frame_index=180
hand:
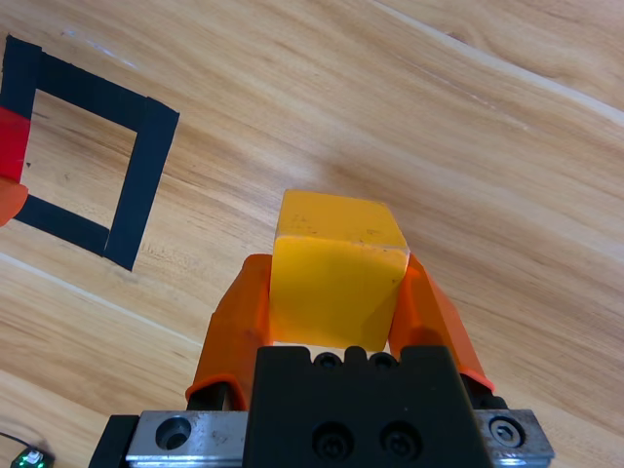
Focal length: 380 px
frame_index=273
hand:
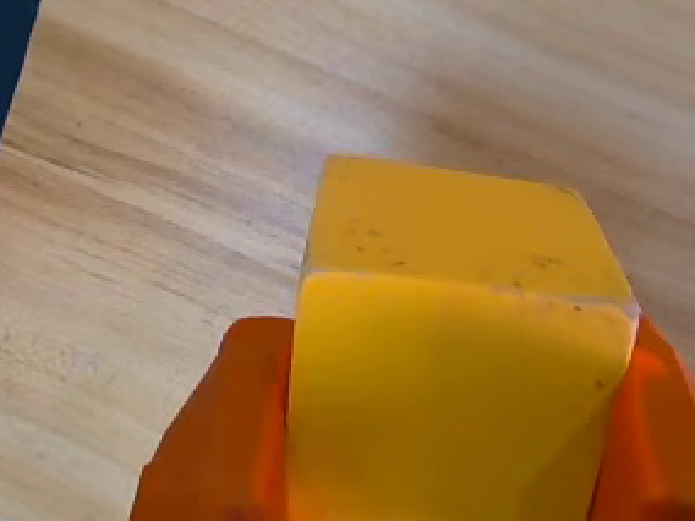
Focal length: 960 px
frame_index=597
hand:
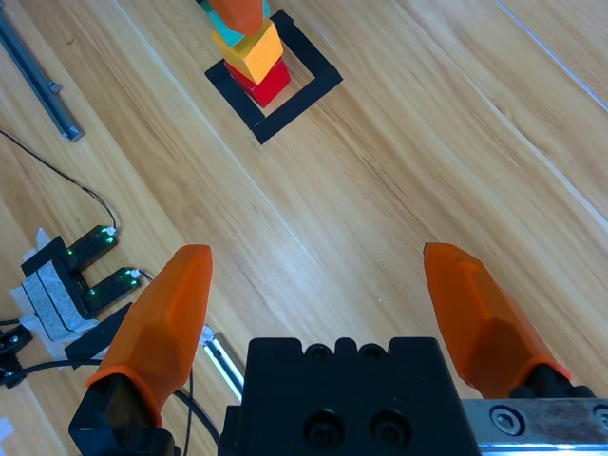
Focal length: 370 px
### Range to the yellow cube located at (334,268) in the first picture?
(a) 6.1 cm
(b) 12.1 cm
b

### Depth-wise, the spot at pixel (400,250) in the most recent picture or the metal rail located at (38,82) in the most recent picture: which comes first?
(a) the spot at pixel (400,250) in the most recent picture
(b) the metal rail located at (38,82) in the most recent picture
a

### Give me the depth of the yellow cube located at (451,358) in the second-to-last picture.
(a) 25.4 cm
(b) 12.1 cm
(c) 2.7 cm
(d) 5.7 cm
b

